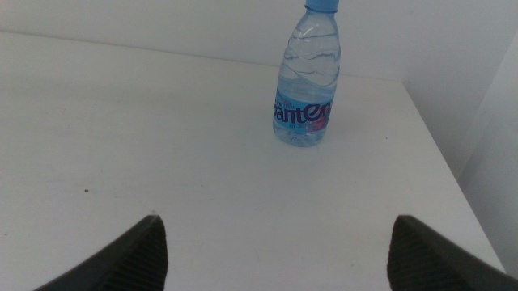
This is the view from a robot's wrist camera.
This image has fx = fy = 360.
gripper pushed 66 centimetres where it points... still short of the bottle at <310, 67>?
nope
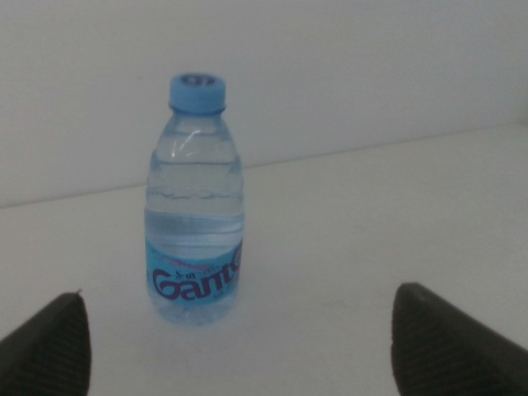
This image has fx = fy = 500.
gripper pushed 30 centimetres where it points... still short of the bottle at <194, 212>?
nope
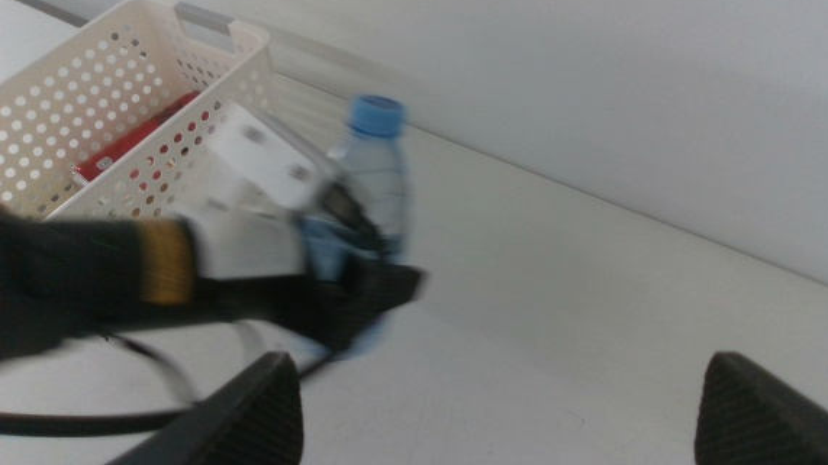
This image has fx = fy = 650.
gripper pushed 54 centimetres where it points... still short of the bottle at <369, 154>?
nope
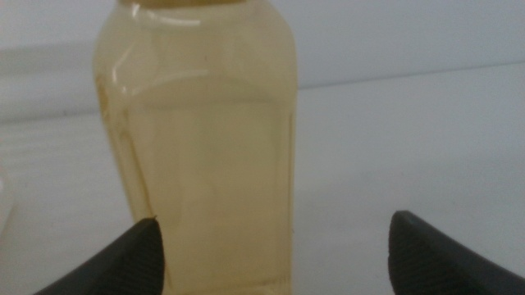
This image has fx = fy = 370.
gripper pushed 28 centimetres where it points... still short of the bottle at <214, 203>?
nope
